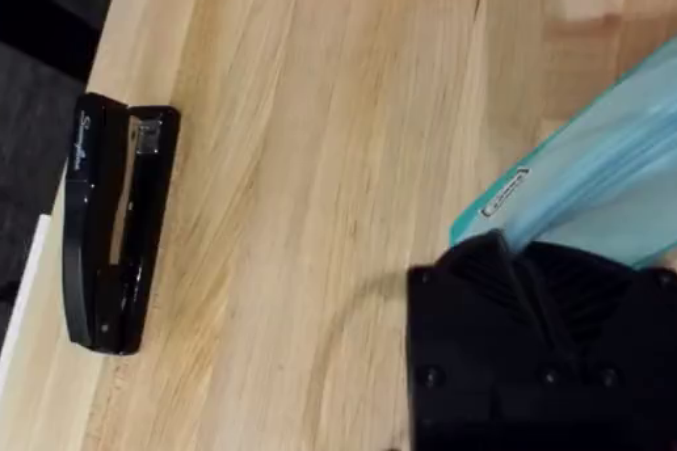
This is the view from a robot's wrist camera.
> How long is the black stapler seen at (122,148) please, in inches? Digits only.
6.5
